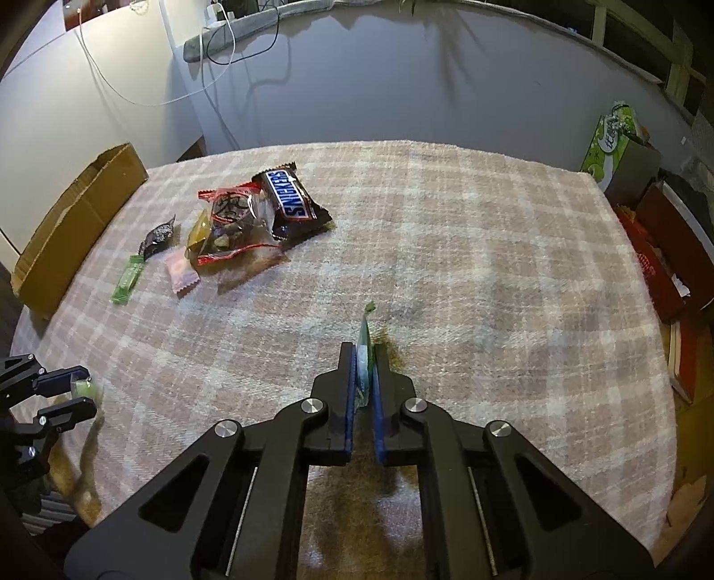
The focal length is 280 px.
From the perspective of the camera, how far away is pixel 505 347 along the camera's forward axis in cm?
12.7

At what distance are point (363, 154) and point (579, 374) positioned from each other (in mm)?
246

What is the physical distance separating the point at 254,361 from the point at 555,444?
16.4cm

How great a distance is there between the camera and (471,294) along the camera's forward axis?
148 mm

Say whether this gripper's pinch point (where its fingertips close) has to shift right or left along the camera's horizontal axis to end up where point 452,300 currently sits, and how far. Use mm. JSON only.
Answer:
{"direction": "right", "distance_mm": 51}

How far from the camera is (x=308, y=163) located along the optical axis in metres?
0.238

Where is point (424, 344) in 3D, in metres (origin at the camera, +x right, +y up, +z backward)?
(0.033, -0.032, -0.134)

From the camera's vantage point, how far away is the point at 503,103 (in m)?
0.485

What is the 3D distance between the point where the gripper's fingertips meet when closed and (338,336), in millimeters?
19

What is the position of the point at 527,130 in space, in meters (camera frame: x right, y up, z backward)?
(0.426, 0.381, -0.519)

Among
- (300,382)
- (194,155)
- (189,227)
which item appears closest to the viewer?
(300,382)

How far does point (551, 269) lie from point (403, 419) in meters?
0.147

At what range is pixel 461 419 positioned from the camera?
109 mm

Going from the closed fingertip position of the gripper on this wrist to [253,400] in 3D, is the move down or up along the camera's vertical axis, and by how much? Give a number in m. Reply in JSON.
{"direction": "down", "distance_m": 0.024}

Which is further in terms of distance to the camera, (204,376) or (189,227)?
(189,227)

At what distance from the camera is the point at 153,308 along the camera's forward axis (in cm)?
16.1

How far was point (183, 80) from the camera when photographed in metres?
0.500

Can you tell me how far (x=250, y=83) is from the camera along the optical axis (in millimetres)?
535

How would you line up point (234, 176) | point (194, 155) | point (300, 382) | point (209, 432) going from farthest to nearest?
point (194, 155), point (234, 176), point (300, 382), point (209, 432)

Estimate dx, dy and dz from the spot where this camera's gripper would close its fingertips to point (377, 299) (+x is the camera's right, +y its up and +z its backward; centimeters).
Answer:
(0.9, 2.7, -2.2)

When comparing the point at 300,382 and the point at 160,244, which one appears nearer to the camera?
the point at 300,382

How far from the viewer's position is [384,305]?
0.149m

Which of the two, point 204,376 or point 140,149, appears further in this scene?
point 140,149

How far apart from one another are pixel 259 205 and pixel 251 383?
0.392 ft

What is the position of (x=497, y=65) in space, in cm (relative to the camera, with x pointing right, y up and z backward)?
(30.9, 48.2, -41.0)

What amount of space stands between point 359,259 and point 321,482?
0.414ft

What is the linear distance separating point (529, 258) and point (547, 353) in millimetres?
67
